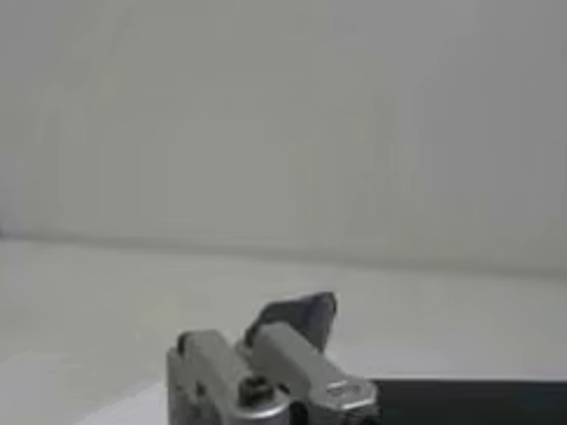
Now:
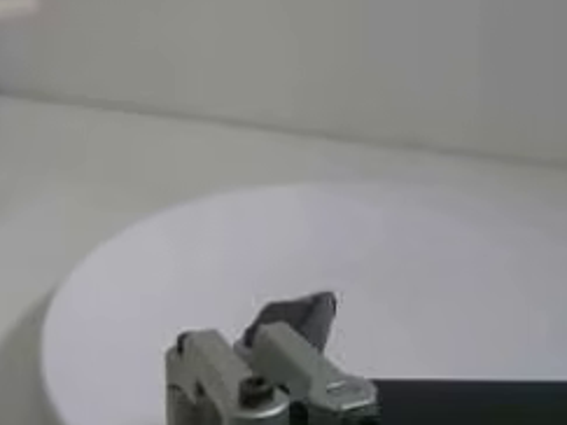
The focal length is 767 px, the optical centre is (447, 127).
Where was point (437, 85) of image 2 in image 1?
[454, 199]
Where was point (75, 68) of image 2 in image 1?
[73, 207]
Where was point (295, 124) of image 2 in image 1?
[303, 251]
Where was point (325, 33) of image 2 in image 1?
[326, 152]
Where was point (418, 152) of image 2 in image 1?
[439, 275]
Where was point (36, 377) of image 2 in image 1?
out of view
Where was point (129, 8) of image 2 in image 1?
[121, 141]
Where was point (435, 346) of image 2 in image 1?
out of view
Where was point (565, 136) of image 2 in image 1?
out of view
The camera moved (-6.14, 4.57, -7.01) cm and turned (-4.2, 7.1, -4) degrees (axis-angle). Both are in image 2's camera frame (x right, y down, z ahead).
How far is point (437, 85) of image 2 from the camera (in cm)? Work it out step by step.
Match in image 1: (454, 199)
Lens distortion: small
With the camera's turn undone = (454, 199) rotated by (4.2, -7.1, 4) degrees = (356, 140)
Parallax in x = 356 - 437 = -81 px
Pixels from centre = 356 - 447 = -91 px
Depth = (focal length * move right - pixels from centre * move ahead) / parallax = (767 * (-6.14) - (-91) * (-7.01)) / (-81) = (-4709.38 - 637.91) / (-81) = -5347.29 / (-81) = 66.0 cm
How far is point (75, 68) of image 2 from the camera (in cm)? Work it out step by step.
Match in image 1: (73, 207)
Lens distortion: small
With the camera's turn undone = (73, 207) rotated by (4.2, -7.1, 4) degrees = (-54, 123)
Parallax in x = -54 - 75 = -129 px
Pixels from centre = -54 - 447 = -501 px
Depth = (focal length * move right - pixels from centre * move ahead) / parallax = (767 * (-6.14) - (-501) * (-7.01)) / (-129) = (-4709.38 - 3512.01) / (-129) = -8221.39 / (-129) = 63.7 cm
